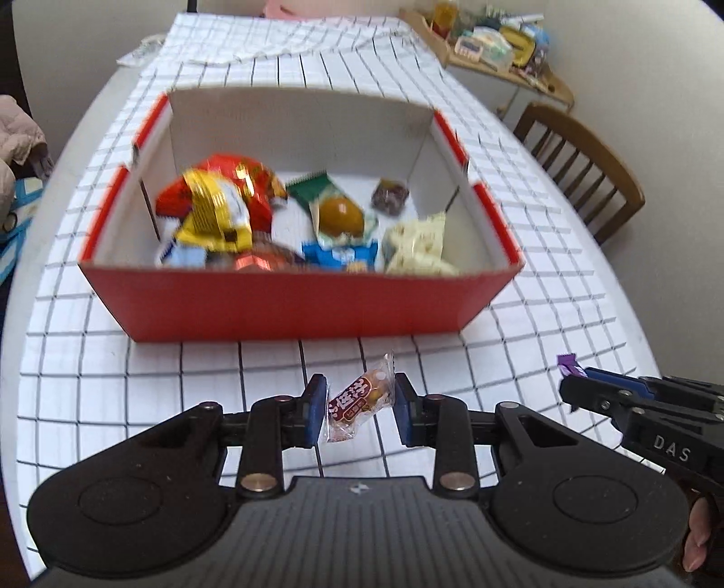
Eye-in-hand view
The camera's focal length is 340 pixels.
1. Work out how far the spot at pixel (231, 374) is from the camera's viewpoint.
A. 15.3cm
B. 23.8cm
B
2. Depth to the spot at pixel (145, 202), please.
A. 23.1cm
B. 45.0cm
A
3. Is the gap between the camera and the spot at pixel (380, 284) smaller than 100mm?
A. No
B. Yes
A
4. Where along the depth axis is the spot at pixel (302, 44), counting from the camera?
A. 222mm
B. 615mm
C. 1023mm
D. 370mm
B
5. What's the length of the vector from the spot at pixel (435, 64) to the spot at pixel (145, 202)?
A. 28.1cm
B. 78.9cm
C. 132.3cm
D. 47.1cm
B
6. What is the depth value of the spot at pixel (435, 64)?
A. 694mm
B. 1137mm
A
